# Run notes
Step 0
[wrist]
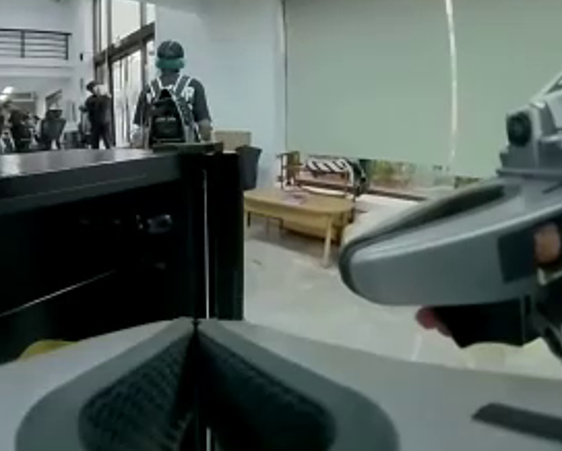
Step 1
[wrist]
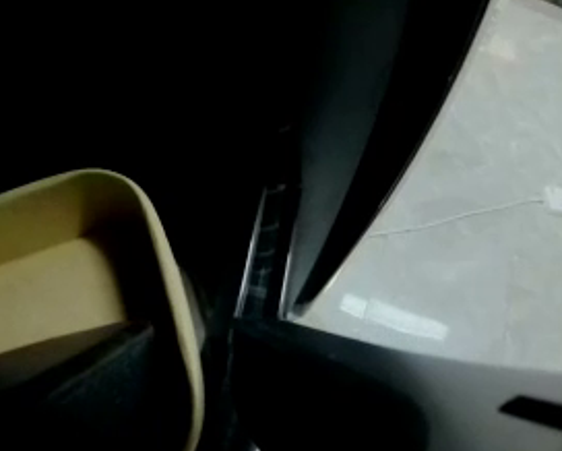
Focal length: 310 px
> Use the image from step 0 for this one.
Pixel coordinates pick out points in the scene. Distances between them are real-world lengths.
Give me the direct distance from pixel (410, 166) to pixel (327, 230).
roughly 1.18 metres
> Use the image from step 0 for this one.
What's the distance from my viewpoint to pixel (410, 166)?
roughly 3.14 metres
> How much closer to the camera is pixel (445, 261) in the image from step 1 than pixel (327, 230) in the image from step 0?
1.76 metres
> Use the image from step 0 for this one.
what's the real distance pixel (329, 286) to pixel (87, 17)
roughly 5.21 metres
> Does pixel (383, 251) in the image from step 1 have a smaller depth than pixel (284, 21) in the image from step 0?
yes
